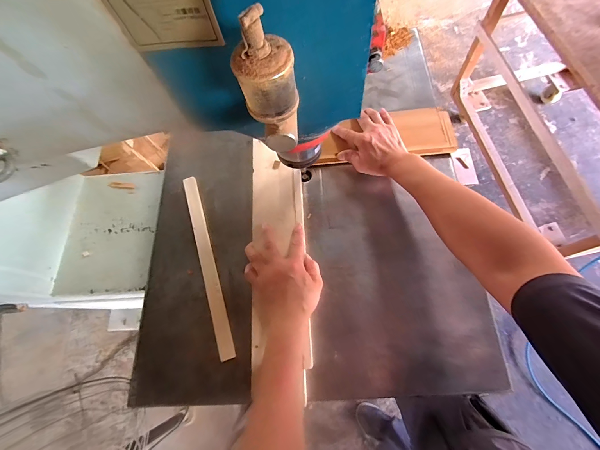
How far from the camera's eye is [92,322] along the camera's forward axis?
147.9cm

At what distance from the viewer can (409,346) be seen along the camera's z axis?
1.505 feet

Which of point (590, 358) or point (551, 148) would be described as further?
point (551, 148)

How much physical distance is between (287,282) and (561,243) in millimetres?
1355

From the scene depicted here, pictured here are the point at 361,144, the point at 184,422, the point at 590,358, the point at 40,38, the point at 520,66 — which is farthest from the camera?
the point at 520,66

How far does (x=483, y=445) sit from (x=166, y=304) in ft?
1.934

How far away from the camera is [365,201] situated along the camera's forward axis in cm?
54.3

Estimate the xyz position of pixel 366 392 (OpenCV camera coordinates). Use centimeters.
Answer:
(10.5, 25.7, 43.7)

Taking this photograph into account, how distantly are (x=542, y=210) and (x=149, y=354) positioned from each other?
5.741ft

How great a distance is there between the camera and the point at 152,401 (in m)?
0.463

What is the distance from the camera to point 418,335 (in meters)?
0.461

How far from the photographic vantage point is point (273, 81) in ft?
0.604

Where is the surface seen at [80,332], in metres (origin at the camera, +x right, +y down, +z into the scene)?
(-1.086, 0.531, 1.468)

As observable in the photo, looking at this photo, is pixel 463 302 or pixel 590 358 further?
pixel 463 302

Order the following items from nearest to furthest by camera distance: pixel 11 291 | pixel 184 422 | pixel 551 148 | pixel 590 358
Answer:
pixel 590 358
pixel 11 291
pixel 551 148
pixel 184 422

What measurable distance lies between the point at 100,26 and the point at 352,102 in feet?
0.687

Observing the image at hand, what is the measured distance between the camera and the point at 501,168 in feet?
4.192

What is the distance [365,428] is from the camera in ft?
3.826

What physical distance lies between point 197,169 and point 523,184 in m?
1.653

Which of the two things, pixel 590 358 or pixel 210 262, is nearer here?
pixel 590 358

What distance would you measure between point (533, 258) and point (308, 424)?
3.929ft

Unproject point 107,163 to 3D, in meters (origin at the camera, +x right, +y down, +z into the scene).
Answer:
(-0.778, -0.254, 1.169)

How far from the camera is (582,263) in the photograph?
131.4 centimetres
